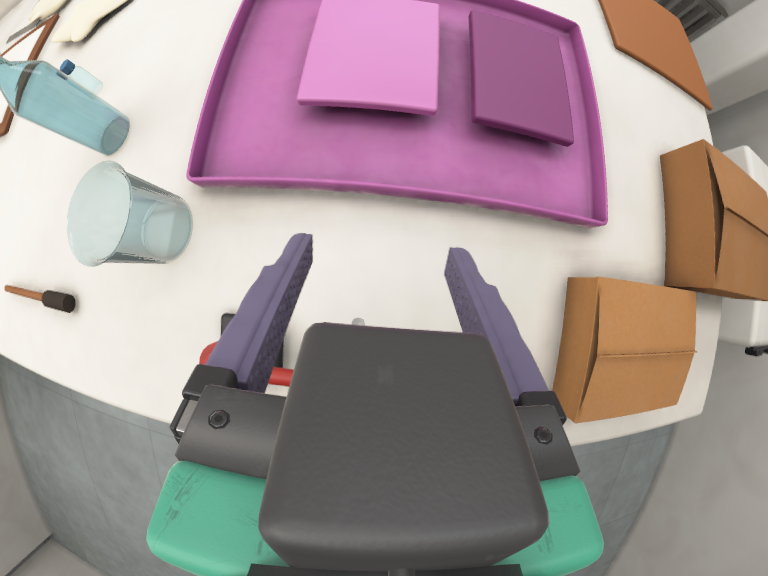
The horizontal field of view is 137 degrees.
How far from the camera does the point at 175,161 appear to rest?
0.324 m

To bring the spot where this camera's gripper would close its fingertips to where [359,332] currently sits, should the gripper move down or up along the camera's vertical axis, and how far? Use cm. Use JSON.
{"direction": "down", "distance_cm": 2.5}

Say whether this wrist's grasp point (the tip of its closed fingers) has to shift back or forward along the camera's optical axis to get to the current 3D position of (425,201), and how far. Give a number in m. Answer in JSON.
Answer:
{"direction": "forward", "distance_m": 0.176}

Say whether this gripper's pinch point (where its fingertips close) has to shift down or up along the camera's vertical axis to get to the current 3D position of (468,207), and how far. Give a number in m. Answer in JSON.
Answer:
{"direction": "up", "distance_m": 0.073}

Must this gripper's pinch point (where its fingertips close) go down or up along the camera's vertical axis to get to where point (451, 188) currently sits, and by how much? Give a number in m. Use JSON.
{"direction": "up", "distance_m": 0.093}

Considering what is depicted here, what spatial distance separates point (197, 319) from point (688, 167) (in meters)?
0.714

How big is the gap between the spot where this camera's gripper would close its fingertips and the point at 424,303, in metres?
0.189

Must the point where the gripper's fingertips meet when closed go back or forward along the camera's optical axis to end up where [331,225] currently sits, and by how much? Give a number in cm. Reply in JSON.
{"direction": "forward", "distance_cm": 17.2}

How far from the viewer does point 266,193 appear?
0.334 meters

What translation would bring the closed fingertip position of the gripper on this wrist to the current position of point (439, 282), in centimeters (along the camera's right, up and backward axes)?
(6.3, -1.2, -18.1)

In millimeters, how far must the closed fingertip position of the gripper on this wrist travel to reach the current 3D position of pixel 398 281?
179

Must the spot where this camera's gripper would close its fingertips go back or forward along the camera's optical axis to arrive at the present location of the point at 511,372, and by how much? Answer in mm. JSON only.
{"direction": "back", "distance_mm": 79}

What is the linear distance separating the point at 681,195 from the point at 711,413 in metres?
1.720

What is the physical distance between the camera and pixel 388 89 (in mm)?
293

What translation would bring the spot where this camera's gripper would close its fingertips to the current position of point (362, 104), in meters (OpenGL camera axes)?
(-0.020, 0.173, -0.128)

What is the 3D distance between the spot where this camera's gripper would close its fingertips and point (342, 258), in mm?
179

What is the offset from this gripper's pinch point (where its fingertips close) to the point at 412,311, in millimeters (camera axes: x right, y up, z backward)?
(33, -43, -180)

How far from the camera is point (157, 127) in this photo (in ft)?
1.049

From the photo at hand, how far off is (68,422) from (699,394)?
253.8 centimetres

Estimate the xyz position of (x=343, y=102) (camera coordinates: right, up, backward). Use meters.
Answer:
(-0.042, 0.193, -0.294)
